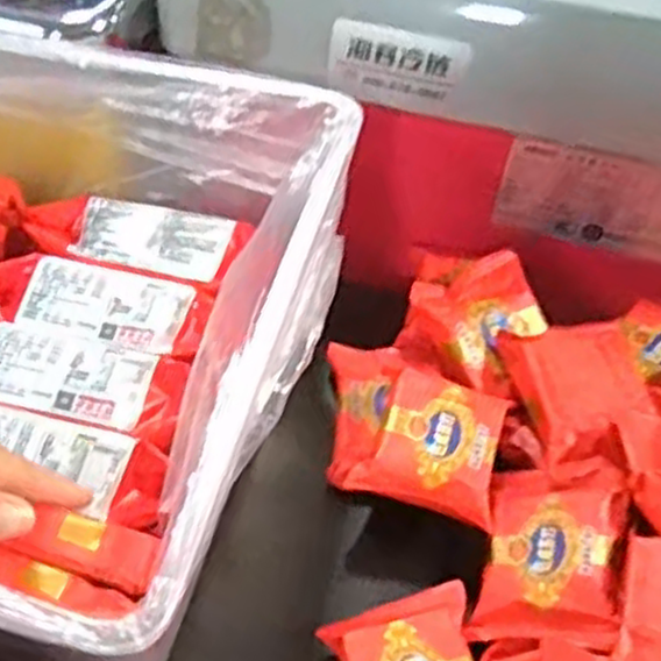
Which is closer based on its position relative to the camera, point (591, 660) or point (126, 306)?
point (591, 660)

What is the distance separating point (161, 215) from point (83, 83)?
80 mm

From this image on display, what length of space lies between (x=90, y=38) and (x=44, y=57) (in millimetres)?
31

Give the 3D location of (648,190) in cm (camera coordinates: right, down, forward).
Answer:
(16.6, -7.2, 50.8)

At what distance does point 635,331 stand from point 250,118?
0.247 m

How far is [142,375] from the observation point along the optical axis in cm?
42.3

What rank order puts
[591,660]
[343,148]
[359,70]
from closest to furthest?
[591,660] → [343,148] → [359,70]

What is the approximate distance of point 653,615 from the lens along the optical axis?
0.368 metres

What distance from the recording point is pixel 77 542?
12.01 inches

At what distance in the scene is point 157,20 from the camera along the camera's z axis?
1.716ft

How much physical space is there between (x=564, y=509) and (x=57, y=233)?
312 millimetres

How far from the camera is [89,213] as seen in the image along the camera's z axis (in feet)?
1.619

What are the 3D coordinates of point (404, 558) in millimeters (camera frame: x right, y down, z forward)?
(37, 121, 463)

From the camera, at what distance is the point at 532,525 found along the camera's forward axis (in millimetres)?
428

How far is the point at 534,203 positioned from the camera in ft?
1.762

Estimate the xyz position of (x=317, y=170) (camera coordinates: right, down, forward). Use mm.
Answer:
(-9, -72, 415)

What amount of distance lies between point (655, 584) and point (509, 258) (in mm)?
209

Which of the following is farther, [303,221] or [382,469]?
[382,469]

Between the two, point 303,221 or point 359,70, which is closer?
point 303,221

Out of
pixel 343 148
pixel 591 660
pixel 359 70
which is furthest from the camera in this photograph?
pixel 359 70

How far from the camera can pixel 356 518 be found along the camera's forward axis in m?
0.456

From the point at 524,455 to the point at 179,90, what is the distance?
0.258m

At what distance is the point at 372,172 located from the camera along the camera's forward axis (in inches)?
21.49
